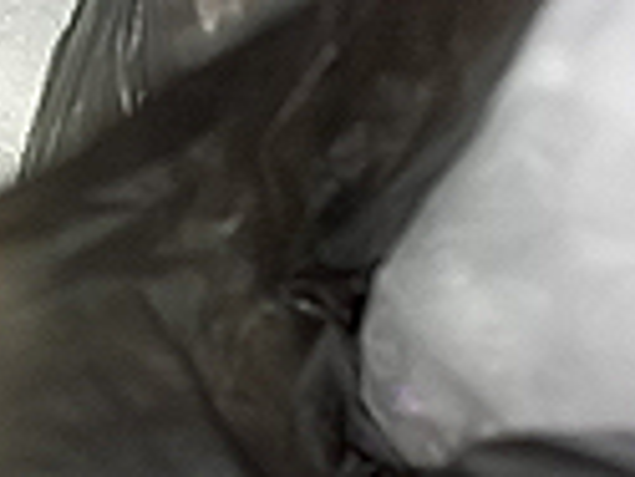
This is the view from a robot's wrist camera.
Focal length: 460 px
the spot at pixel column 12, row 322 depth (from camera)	9.3 cm.
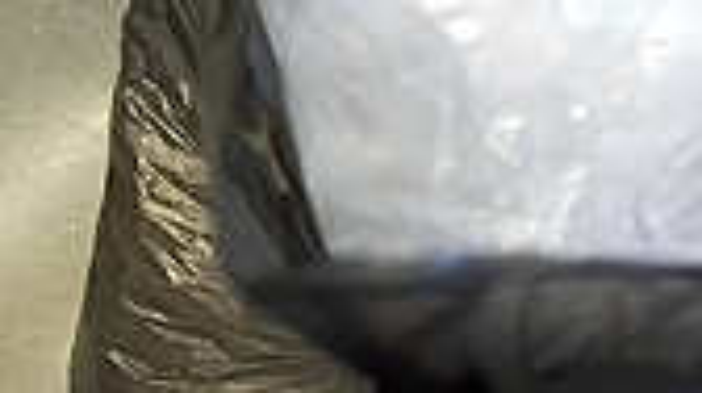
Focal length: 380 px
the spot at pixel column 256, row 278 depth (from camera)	13.0 cm.
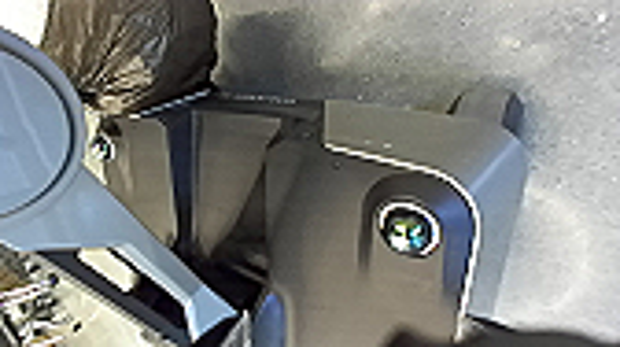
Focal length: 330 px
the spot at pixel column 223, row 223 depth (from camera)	50.5 cm.
